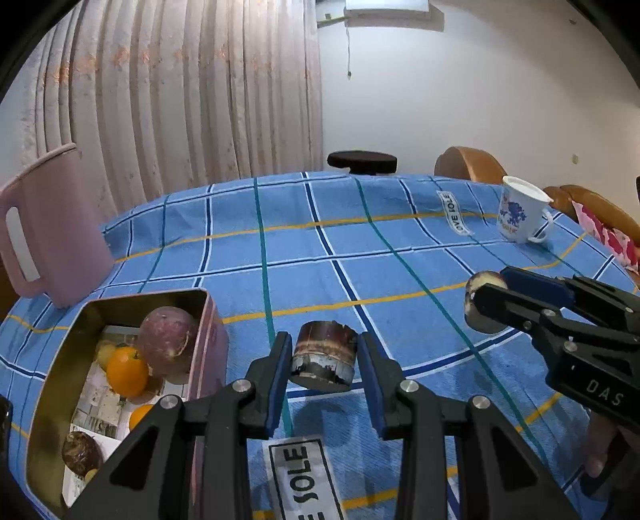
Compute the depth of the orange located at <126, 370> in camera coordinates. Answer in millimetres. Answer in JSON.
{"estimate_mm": 124}
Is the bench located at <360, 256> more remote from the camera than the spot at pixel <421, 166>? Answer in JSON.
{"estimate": false}
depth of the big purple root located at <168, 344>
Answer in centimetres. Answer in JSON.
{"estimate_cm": 13.3}
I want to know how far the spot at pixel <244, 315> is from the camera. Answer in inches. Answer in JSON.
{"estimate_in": 8.3}
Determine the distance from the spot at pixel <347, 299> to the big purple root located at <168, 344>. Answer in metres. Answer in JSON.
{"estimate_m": 0.156}
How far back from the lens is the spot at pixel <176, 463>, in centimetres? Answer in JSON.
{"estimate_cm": 4.4}
